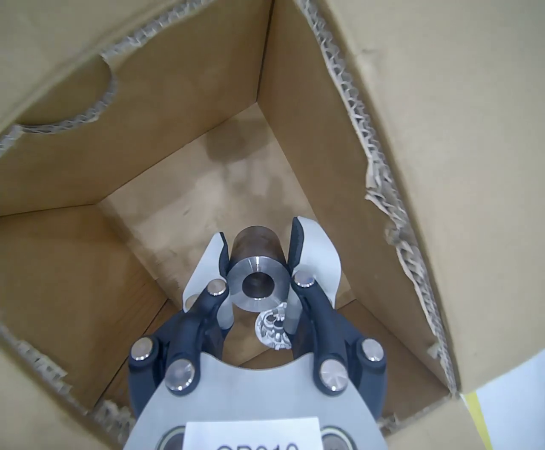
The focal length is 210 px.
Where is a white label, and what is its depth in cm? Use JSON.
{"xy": [286, 433], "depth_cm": 5.1}
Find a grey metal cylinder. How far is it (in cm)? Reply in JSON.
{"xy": [258, 277], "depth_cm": 12.3}
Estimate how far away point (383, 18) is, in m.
0.09
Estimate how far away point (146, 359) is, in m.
0.07
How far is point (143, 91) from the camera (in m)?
0.12
